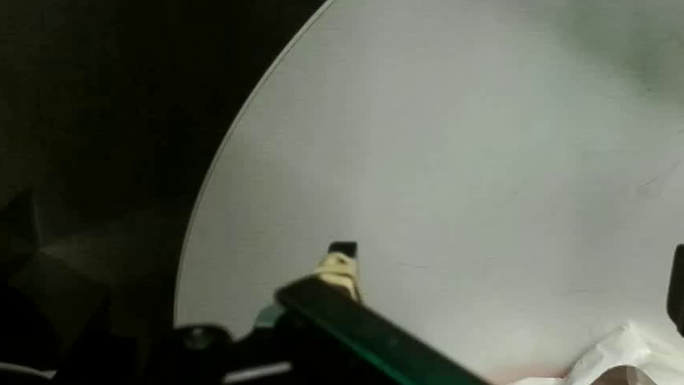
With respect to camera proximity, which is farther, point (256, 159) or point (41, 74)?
point (41, 74)

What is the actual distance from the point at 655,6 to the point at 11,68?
1.568 m

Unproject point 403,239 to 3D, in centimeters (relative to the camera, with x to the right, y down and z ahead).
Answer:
(4.7, 3.6, 44.1)

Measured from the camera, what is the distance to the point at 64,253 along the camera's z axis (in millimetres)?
1814

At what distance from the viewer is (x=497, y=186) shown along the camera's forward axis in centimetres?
41.1

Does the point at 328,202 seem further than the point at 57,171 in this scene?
No

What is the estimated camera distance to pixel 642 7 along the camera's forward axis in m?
0.342

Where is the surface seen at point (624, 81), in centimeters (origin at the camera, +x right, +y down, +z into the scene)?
(18.5, -7.3, 36.5)

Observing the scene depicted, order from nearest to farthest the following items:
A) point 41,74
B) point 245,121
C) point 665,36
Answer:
1. point 665,36
2. point 245,121
3. point 41,74

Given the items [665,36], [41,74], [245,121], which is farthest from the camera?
[41,74]

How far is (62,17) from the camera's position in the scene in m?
1.457

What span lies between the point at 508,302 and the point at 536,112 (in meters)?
0.164

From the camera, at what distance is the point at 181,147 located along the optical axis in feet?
5.232

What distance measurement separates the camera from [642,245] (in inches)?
16.71

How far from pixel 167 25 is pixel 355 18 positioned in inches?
46.63

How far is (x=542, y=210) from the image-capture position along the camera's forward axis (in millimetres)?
417

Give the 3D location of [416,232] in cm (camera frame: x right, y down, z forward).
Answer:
(5.6, 3.0, 43.7)

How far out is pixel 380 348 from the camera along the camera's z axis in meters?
0.095

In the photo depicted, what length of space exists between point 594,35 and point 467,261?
18.9 cm

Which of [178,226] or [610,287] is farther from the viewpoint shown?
[178,226]

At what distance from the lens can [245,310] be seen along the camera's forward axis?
486mm

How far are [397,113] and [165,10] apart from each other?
1180mm

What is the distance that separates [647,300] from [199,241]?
1.164ft
